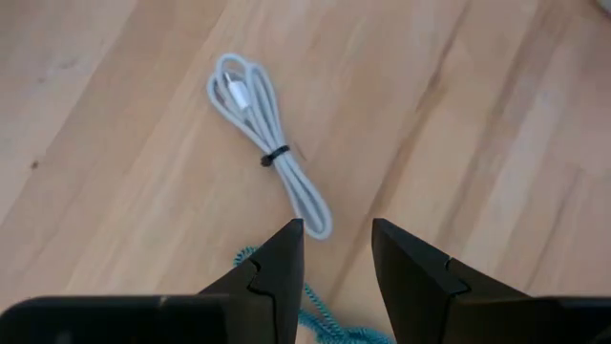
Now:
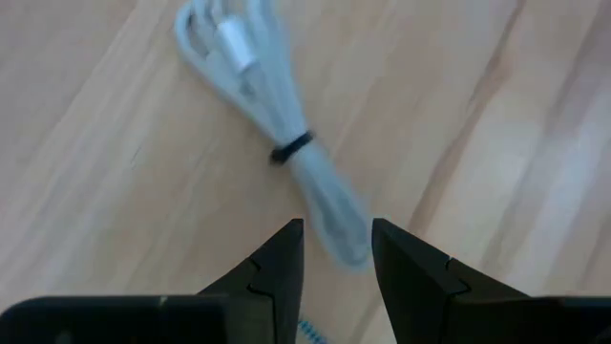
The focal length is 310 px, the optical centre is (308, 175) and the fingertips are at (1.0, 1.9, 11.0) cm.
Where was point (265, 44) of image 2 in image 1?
[254, 95]
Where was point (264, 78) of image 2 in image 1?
[255, 115]
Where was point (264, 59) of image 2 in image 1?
[254, 104]
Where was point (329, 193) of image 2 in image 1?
[299, 187]
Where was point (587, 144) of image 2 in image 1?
[530, 138]
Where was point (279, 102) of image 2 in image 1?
[265, 128]
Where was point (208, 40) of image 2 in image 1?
[224, 95]
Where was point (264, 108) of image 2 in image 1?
[257, 132]
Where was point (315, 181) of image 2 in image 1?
[289, 178]
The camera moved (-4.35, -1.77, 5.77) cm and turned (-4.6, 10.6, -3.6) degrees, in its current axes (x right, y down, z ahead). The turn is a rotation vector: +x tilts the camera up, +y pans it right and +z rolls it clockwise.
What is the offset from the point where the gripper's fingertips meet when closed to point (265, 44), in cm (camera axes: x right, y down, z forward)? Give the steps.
Same point in image 1: (254, 95)
Lens distortion: small
With the camera's turn undone = (254, 95) rotated by (4.6, -10.6, 3.6) degrees = (196, 58)
Shift in x = 196 - 265 = -69 px
Pixels from centre = 196 - 308 = -112 px
Depth = (focal length * move right - pixels from centre * move ahead) / shift = (310 * (-4.35) - (-112) * 5.77) / (-69) = (-1348.5 - (-646.24)) / (-69) = -702.26 / (-69) = 10.2 cm
Right of the camera = (x - centre x) * depth / focal length = (265 - 308) * 10.2 / 310 = -1.4 cm
Down from the camera = (y - centre y) * depth / focal length = (44 - 175) * 10.2 / 310 = -4.3 cm
From the fingertips = (right, down, depth) - fingertips = (-1.4, -4.3, 10.2) - (1.0, 1.9, 11.0) = (-2.4, -6.2, -0.8) cm
Between the fingers? no
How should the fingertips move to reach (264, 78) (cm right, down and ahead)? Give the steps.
Same point in image 1: (255, 115)
Lens distortion: small
With the camera's turn undone = (255, 115) rotated by (4.6, -10.6, 3.6) degrees = (197, 80)
Shift in x = 197 - 264 = -67 px
Pixels from centre = 197 - 308 = -111 px
Depth = (focal length * move right - pixels from centre * move ahead) / shift = (310 * (-4.35) - (-111) * 5.77) / (-67) = (-1348.5 - (-640.47)) / (-67) = -708.03 / (-67) = 10.6 cm
Right of the camera = (x - centre x) * depth / focal length = (264 - 308) * 10.6 / 310 = -1.5 cm
Down from the camera = (y - centre y) * depth / focal length = (78 - 175) * 10.6 / 310 = -3.3 cm
From the fingertips = (right, down, depth) - fingertips = (-1.5, -3.3, 10.6) - (1.0, 1.9, 11.0) = (-2.5, -5.2, -0.4) cm
Between the fingers? no
